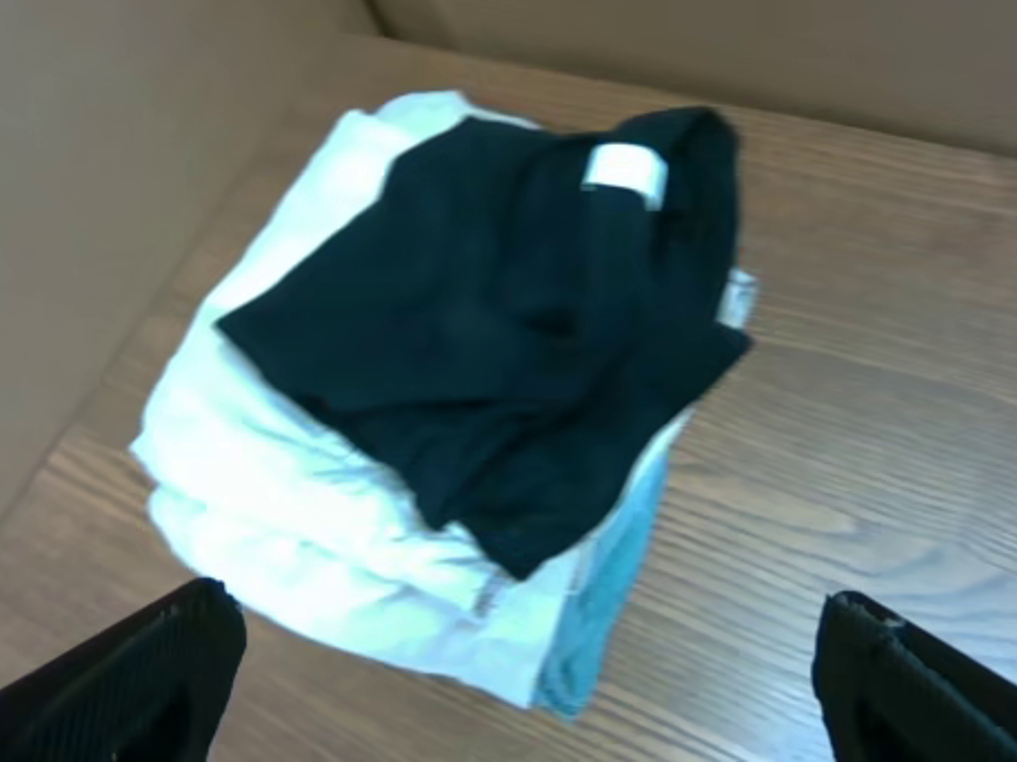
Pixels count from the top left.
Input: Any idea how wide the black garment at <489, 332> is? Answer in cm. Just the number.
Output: 22
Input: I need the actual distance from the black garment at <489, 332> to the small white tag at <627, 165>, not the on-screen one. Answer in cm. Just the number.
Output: 10
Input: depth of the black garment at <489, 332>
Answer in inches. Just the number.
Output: 10
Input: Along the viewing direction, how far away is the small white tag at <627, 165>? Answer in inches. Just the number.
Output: 12
